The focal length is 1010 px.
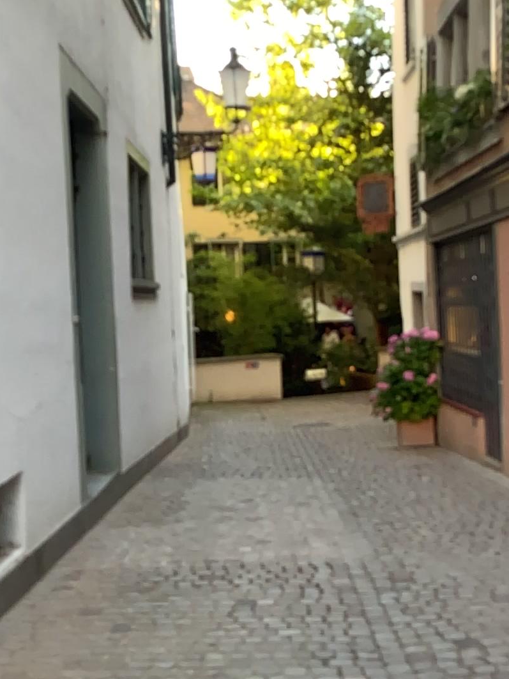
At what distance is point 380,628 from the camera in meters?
4.24

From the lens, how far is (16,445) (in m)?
4.98

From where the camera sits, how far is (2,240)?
4.87 m

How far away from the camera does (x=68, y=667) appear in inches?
150

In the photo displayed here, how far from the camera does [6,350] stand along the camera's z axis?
487 cm

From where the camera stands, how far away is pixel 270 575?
503 centimetres

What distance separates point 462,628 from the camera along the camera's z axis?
4218 mm
